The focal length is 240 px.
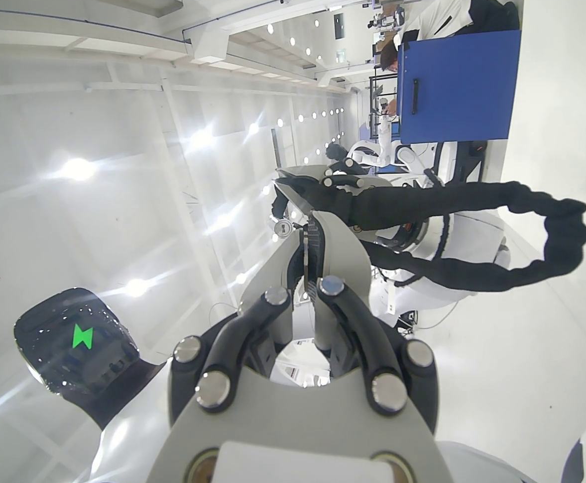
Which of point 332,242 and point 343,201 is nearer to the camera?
point 332,242

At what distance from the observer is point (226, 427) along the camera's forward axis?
0.207ft

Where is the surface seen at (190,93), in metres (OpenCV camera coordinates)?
(-2.228, -3.236, 5.036)

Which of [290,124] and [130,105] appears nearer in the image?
[130,105]

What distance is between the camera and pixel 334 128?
806.3 cm

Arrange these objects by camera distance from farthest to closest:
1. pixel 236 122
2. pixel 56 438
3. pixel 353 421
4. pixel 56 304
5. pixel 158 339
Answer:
pixel 236 122
pixel 158 339
pixel 56 438
pixel 56 304
pixel 353 421

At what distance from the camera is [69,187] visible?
3673 millimetres

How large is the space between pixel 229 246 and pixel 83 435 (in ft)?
13.274

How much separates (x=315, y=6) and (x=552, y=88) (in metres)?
5.394

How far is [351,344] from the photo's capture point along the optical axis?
0.247 feet

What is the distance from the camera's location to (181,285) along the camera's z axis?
5.317 metres

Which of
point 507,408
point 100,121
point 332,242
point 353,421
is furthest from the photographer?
point 100,121

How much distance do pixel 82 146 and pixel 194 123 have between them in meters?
2.227

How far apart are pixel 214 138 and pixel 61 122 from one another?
2.786 metres

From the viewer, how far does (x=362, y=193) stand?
0.673ft

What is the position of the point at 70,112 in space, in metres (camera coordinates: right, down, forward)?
(-3.578, -2.071, 3.547)

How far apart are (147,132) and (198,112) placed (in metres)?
1.312

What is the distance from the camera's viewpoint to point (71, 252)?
147.58 inches

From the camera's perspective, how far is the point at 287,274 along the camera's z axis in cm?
10.1

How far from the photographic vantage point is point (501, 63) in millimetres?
792

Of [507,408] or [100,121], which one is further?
[100,121]

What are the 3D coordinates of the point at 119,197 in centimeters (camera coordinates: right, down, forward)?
(-315.0, -79.9, 425.6)

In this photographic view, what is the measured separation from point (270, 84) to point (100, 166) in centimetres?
496.7
